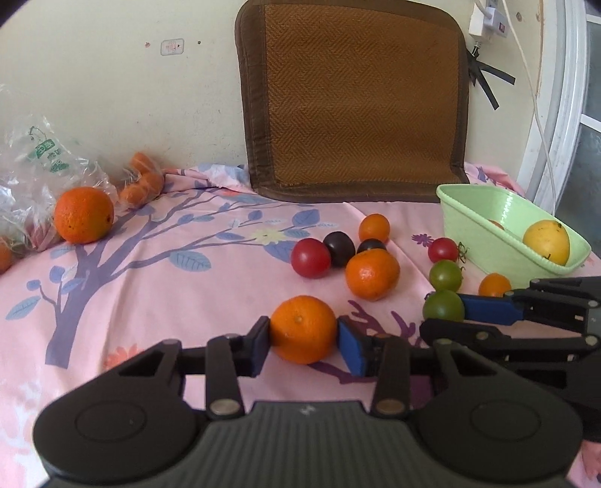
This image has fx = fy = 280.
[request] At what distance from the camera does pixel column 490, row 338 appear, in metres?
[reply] The depth is 0.117m.
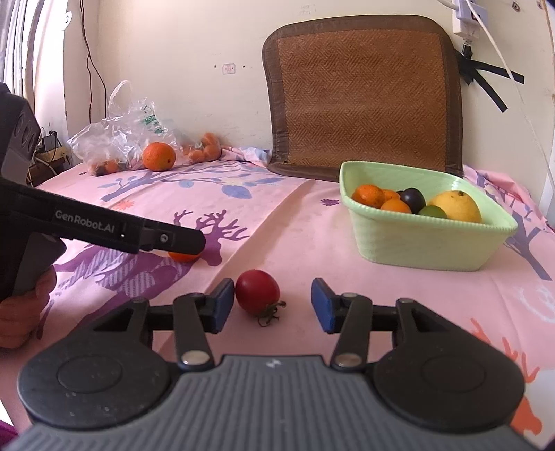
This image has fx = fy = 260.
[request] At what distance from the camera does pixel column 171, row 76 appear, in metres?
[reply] The depth is 0.574m.
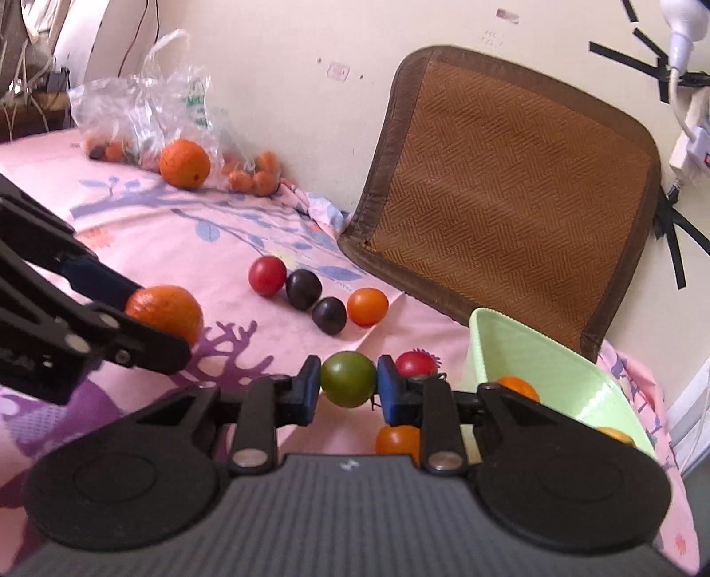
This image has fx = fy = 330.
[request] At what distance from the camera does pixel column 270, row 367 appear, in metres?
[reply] The depth is 0.183m.
